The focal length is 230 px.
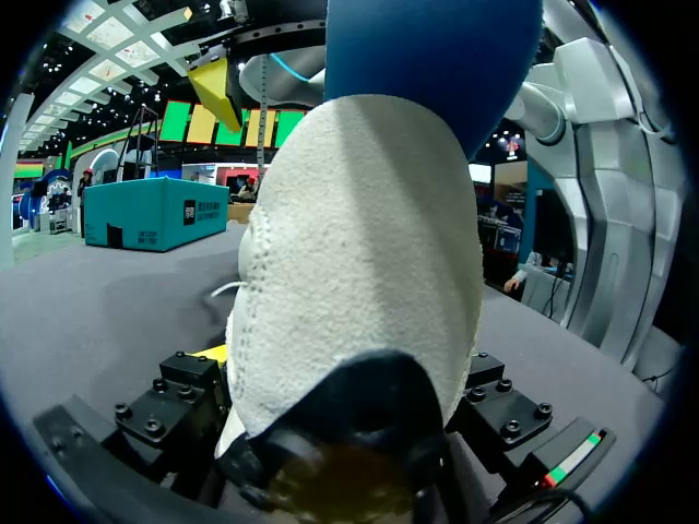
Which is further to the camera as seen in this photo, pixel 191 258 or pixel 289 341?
pixel 191 258

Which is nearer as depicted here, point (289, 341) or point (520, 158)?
point (289, 341)

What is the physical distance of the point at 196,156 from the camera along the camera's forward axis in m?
4.07

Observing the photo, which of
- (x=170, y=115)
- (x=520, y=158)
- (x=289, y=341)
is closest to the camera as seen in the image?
(x=289, y=341)

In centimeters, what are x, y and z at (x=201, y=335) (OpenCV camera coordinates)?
(-10.7, 5.6, 14.6)

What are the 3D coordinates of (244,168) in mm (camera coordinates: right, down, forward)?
(-2042, -1943, 4259)

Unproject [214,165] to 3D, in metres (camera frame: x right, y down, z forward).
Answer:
(-2.803, -2.120, 4.229)

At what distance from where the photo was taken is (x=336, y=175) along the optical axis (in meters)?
0.05

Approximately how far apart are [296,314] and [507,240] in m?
4.34

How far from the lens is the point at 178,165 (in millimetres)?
3976

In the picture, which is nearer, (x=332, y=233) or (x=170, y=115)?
(x=332, y=233)

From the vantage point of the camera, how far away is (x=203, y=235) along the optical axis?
1.688ft

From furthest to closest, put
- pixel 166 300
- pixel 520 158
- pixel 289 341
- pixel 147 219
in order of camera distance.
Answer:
pixel 520 158 → pixel 147 219 → pixel 166 300 → pixel 289 341

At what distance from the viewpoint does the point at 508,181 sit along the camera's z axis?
3.29m

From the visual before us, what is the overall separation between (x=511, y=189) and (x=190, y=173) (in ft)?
21.60

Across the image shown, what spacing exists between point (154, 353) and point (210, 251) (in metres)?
0.33

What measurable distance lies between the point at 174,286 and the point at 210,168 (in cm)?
527.2

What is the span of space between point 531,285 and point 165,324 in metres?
1.29

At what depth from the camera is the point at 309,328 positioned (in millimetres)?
45

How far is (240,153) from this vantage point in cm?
435.6

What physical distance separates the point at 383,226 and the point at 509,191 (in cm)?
463.3

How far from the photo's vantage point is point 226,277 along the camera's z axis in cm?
27.5

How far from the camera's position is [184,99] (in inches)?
139.06
